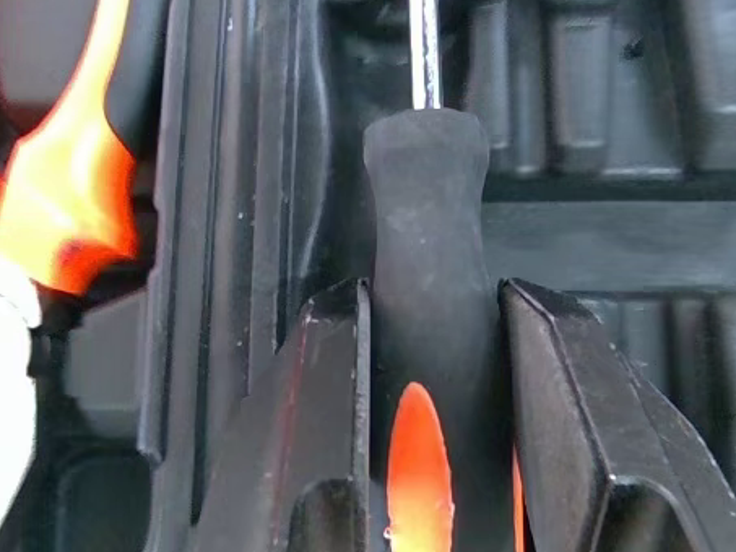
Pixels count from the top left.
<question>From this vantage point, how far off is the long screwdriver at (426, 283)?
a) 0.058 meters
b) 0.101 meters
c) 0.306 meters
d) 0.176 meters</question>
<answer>b</answer>
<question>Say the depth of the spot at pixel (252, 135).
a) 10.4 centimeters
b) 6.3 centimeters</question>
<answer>a</answer>
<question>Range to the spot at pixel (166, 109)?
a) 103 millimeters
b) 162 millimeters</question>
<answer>a</answer>
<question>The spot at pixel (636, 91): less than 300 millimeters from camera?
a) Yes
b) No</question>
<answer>a</answer>
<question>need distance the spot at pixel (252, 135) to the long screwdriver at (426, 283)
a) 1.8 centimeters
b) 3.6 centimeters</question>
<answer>b</answer>
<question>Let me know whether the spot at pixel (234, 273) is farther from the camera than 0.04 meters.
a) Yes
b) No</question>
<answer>a</answer>
